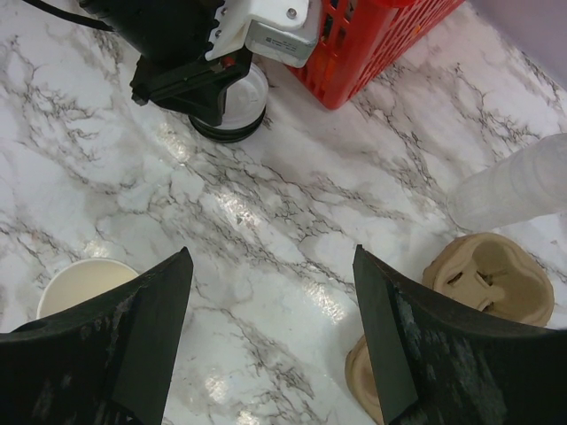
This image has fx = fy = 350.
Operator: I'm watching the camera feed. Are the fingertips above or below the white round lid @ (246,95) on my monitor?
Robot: Below.
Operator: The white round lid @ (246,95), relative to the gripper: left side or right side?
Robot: Left.
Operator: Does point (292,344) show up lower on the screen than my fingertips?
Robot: Yes.
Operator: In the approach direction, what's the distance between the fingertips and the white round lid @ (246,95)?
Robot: 27.3 cm.
